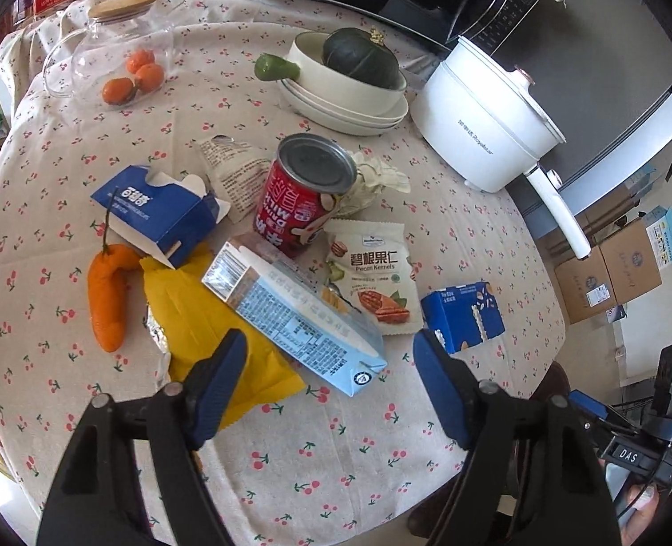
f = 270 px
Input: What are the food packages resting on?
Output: They are on a table covered with a pale cloth patterned with small red cherries.
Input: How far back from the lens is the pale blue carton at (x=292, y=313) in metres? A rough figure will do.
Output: approximately 0.15 m
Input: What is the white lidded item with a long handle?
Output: A cooking pot
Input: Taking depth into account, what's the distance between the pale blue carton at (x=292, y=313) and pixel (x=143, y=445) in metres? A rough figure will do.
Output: approximately 0.14 m
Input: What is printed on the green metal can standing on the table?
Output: The can is red, not green, with white lettering.
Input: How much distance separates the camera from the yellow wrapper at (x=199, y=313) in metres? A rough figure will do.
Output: approximately 0.14 m
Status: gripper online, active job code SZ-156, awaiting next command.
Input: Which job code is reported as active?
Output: SZ-156
